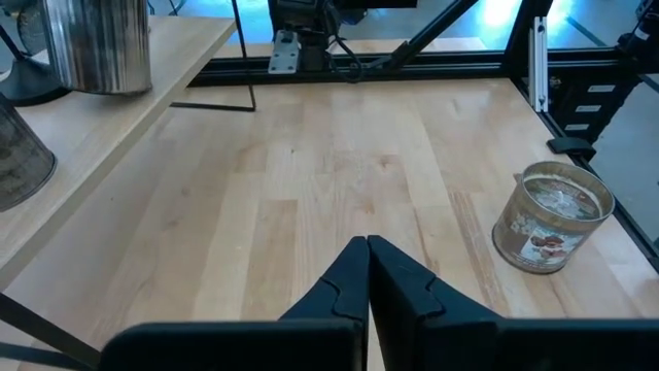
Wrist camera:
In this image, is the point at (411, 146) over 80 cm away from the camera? No.
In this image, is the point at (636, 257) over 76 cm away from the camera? No.
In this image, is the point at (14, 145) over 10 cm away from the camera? Yes.
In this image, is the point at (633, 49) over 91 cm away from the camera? No.
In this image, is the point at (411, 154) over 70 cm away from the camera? No.
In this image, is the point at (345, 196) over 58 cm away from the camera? No.
